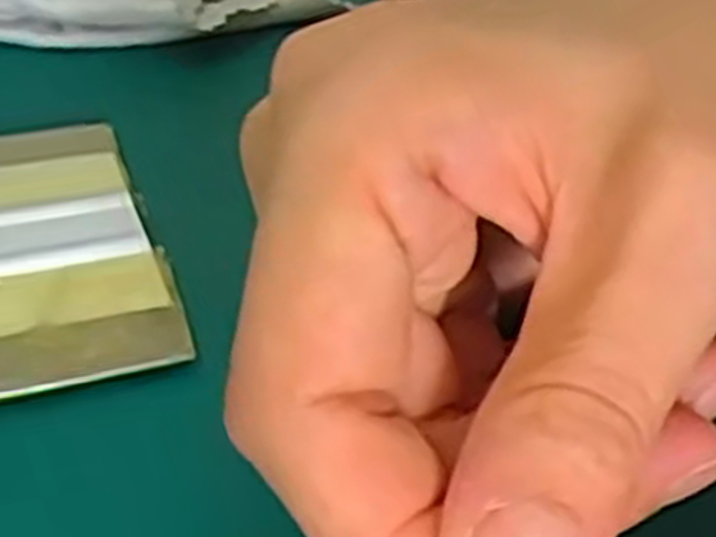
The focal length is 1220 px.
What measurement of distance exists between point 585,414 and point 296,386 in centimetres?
3.3

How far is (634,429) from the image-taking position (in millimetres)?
140

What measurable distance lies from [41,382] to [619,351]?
0.311 feet

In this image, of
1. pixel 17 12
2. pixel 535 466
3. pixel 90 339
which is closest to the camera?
pixel 535 466

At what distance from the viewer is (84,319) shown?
0.666 feet

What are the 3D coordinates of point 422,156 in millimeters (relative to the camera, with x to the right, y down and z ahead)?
(8, -13, 144)

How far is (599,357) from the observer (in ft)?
0.46

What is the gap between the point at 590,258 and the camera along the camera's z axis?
0.15 meters

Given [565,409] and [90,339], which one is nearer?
[565,409]

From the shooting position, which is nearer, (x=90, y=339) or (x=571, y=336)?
(x=571, y=336)

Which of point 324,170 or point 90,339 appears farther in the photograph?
point 90,339

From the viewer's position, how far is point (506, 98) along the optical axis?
0.15 m

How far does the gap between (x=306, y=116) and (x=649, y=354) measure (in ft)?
0.16

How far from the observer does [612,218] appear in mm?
146

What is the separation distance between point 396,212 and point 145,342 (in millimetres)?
70

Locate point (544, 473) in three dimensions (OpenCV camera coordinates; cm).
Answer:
(2.1, 2.3, 13.8)

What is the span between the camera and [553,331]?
0.474ft

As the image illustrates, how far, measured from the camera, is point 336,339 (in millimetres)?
142

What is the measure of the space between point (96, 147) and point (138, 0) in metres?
0.05

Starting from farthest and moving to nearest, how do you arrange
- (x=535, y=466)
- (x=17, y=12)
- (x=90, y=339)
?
(x=17, y=12)
(x=90, y=339)
(x=535, y=466)

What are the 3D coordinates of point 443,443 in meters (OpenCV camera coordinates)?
(0.011, 0.022, 0.154)

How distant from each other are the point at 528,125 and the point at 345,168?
0.078 ft

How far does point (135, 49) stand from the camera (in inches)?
11.31
